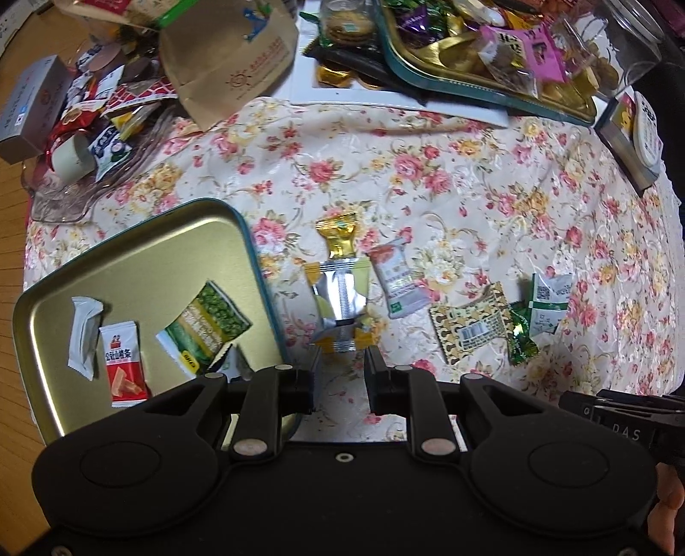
**Question:** What depth would a depth sensor at the camera report for the gold candy at (338,235), in centimeters? Just the number.
**Answer:** 24.8

**Question:** Please determine how far apart the grey-white packet at (396,282) and the brown paper bag at (231,56) are. In centimeters, please. Just the number.
**Answer:** 24.2

**Question:** What distance separates the grey-white packet at (396,282) from the camera, in centimeters? Just the number.
**Answer:** 24.9

**Question:** Can you tell how far the silver-and-yellow packet at (341,304) is from the camera, in centimeters? Just the number.
**Answer:** 24.0

**Question:** What's the depth to the green foil candy at (520,338), in centimeters? Just the number.
**Answer:** 24.7

**Question:** Under 9.9 cm from the camera, the green pea packet at (206,332)? Return a boolean.
**Answer:** false

**Question:** What distance is the green-white packet at (548,306) from the camera at, in centimeters? Just the number.
**Answer:** 24.0

